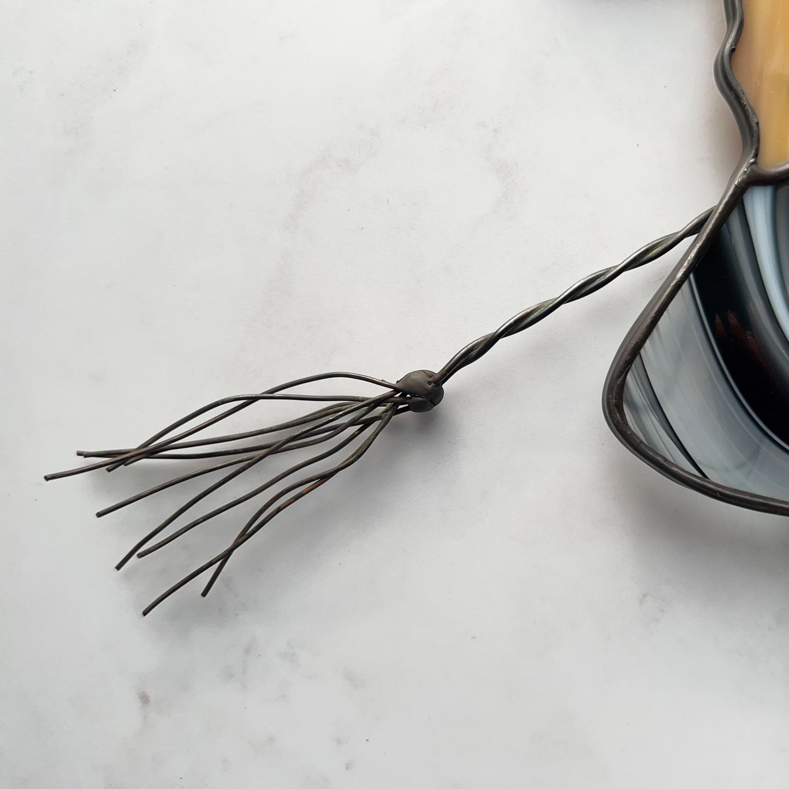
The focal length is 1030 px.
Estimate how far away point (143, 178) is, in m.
0.147
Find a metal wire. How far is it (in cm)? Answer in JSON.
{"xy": [314, 427], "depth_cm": 13.8}
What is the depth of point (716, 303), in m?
0.131
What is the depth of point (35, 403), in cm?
14.6
